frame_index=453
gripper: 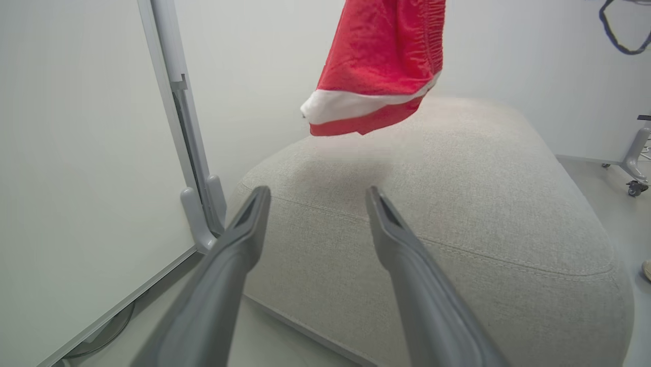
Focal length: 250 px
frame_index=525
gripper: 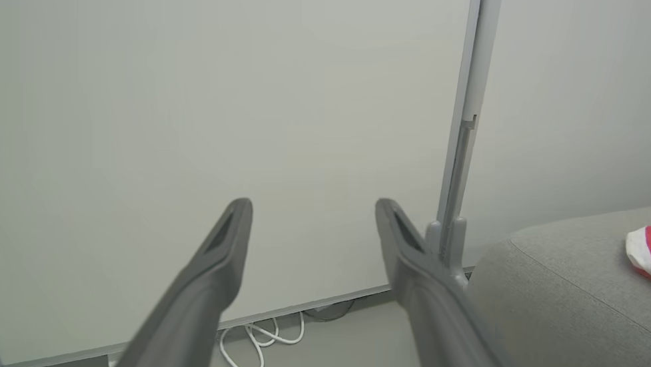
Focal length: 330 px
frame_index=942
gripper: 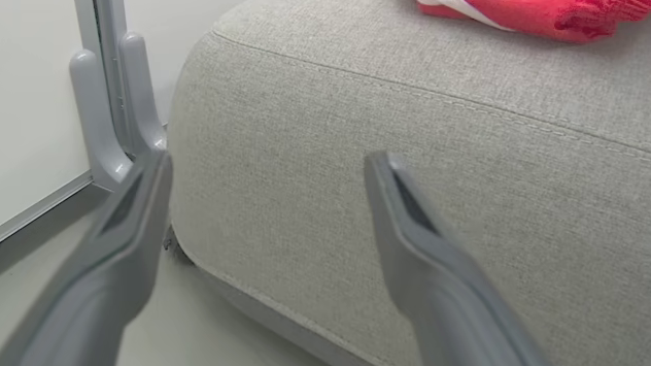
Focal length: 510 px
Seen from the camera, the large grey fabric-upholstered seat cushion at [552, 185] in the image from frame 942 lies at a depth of 281 mm.
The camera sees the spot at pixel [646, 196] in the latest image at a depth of 265 mm.
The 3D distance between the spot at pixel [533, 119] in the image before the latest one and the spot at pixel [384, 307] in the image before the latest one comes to 615 mm.
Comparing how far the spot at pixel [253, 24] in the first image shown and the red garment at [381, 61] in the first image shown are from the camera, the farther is the spot at pixel [253, 24] in the first image shown.
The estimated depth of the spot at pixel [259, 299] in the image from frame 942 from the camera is 449 mm.
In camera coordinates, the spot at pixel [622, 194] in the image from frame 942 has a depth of 269 mm.
